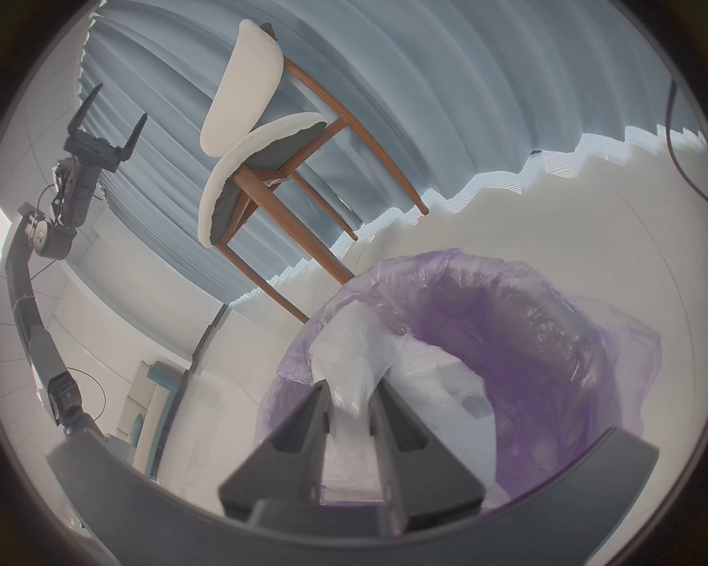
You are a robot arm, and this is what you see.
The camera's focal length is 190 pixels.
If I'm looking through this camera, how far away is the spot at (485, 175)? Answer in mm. 469 millimeters
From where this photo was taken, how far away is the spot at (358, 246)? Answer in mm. 796 millimeters
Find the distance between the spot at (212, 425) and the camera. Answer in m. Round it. 0.79 meters
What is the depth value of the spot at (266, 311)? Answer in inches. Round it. 46 inches
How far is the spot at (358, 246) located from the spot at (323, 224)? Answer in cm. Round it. 20 centimeters
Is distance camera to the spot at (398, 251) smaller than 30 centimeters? no
